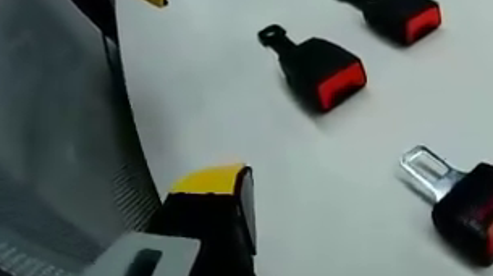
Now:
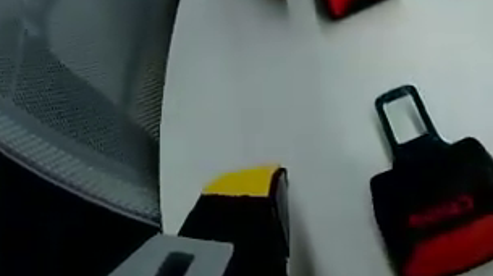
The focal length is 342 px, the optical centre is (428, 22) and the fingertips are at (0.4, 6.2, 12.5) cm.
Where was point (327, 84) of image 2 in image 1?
[343, 165]
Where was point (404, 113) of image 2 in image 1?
[425, 164]
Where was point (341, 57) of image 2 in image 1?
[342, 142]
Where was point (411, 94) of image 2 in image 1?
[423, 150]
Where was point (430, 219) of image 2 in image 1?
[487, 211]
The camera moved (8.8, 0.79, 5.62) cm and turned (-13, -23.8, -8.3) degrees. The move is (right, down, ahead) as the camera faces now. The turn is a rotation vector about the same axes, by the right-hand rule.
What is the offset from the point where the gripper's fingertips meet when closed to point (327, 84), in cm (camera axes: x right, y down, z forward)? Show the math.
Match in image 1: (343, 165)
Lens distortion: significant, but it mostly cancels in the depth
Corrected for the turn = (343, 165) rotated by (13, 23.8, 8.3) degrees = (475, 75)
Shift in x = 475 - 327 = 148 px
Pixels from centre = 475 - 428 = 47 px
Depth = (focal length · move right - pixels from centre · move ahead) / shift = (342 · 8.8 - 47 · 5.62) / 148 = (3009.6 - 264.14) / 148 = 2745.46 / 148 = 18.6 cm
Right of the camera ≈ -5.7 cm
Down from the camera ≈ 3.5 cm
Offset = (right, down, depth) - fingertips = (-5.7, 3.5, 18.6) - (0.4, 6.2, 12.5) = (-6.1, -2.7, 6.1) cm
Between the fingers? no
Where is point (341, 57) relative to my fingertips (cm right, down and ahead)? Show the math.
Match in image 1: (342, 142)
Lens distortion: significant, but it mostly cancels in the depth
Corrected for the turn = (342, 142) rotated by (13, 23.8, 8.3) degrees = (477, 55)
Shift in x = 477 - 341 = 136 px
Pixels from centre = 477 - 428 = 49 px
Depth = (focal length · move right - pixels from centre · move ahead) / shift = (342 · 8.8 - 49 · 5.62) / 136 = (3009.6 - 275.38) / 136 = 2734.22 / 136 = 20.1 cm
Right of the camera = (x - centre x) · depth / focal length = (341 - 428) · 20.1 / 342 = -5.1 cm
Down from the camera = (y - centre y) · depth / focal length = (57 - 22) · 20.1 / 342 = 2.1 cm
Offset = (right, down, depth) - fingertips = (-5.1, 2.1, 20.1) - (0.4, 6.2, 12.5) = (-5.5, -4.1, 7.6) cm
Between the fingers? no
